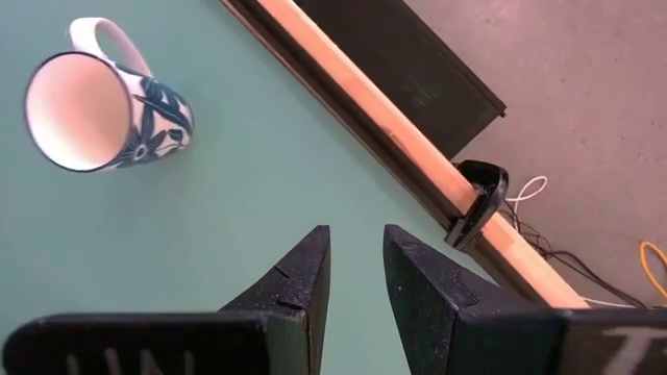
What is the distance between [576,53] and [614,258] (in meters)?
0.681

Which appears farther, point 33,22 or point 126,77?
point 33,22

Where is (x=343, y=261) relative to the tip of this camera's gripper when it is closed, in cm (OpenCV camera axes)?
(-0.1, 5.4, 22.7)

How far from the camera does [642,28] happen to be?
1043 millimetres

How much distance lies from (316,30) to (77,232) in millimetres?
332

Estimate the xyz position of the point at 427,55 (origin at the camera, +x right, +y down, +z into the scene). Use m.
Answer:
(0.202, -0.284, 0.724)

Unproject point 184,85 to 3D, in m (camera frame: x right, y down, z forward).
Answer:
(-0.149, -0.103, 0.340)

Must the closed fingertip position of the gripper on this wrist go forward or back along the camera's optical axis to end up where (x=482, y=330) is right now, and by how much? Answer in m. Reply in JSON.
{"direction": "back", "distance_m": 0.055}

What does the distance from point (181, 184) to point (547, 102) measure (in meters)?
1.164

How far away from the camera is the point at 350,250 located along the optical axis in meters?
0.335

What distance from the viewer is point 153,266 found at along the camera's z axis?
0.359m

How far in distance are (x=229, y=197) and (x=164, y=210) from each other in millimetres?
74

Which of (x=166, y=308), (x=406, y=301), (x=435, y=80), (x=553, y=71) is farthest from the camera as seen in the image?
(x=553, y=71)

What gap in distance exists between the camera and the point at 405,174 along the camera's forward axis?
0.311m

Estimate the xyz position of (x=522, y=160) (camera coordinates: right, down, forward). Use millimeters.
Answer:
(627, -90, 1117)

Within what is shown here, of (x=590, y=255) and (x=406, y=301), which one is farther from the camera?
(x=590, y=255)

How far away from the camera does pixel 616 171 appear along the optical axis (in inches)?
42.71

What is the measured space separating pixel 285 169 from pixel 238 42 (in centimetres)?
13.3

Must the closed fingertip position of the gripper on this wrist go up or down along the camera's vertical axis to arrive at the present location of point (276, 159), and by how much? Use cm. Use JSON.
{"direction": "up", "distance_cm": 4.6}

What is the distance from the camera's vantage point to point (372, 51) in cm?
73.2

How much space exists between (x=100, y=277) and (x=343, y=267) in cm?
26.6

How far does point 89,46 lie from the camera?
0.238m

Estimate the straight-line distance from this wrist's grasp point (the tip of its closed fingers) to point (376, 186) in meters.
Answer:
0.222

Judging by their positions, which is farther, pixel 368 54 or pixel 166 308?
pixel 368 54

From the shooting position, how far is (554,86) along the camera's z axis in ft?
3.566

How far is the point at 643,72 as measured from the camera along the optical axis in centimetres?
105.2

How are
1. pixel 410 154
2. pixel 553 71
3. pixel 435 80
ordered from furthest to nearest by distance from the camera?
pixel 553 71 > pixel 435 80 > pixel 410 154
